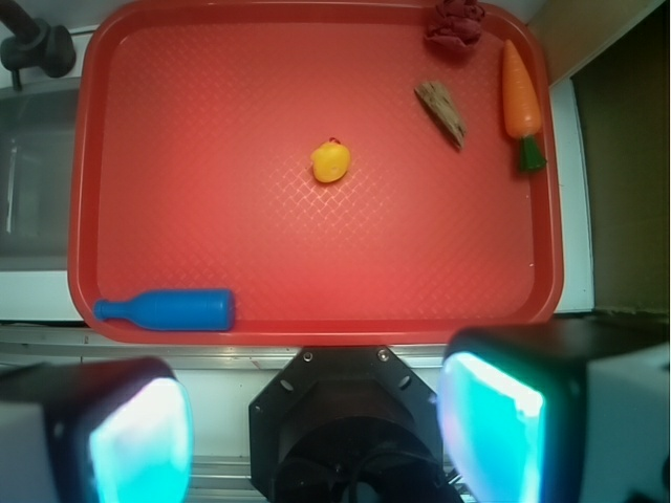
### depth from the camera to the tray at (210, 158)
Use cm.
29.2 centimetres

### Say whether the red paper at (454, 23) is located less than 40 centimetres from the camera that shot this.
Yes

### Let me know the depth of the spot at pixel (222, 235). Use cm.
28.8 centimetres

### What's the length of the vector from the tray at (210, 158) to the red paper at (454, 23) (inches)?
9.2 inches

